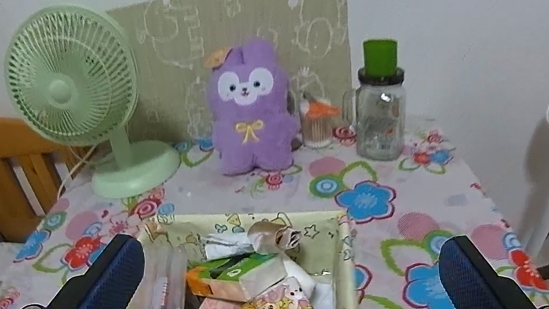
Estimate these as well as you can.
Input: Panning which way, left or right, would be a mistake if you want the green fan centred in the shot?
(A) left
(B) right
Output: B
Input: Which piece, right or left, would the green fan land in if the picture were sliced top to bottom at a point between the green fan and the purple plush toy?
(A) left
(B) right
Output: A
